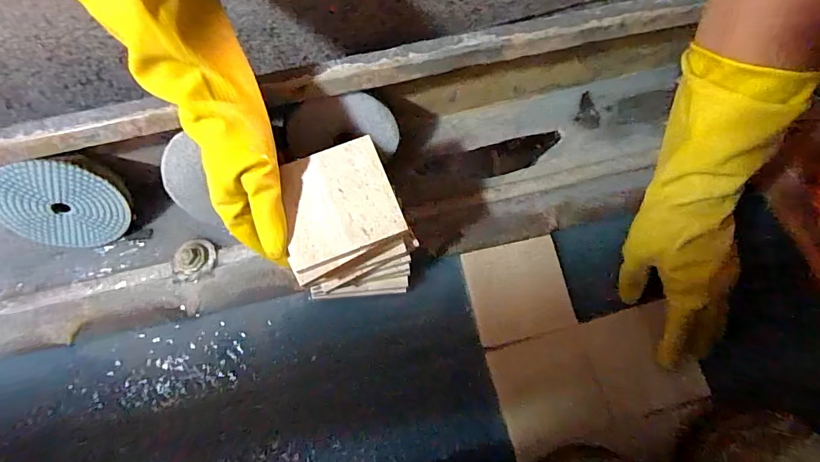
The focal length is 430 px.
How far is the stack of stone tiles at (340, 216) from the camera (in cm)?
40.7
